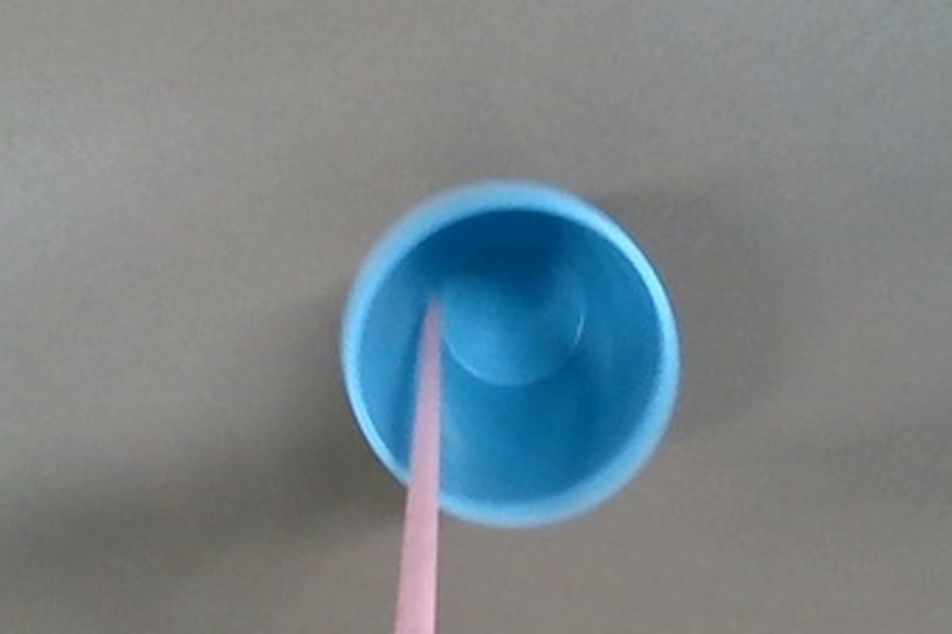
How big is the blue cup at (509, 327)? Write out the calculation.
Actual span: about 9.1 cm
Edge pixels: (509, 184), (509, 525)
Span in the image = 525 - 184 = 341 px
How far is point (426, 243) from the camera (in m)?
0.320
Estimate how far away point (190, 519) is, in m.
0.381
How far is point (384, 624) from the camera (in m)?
0.383
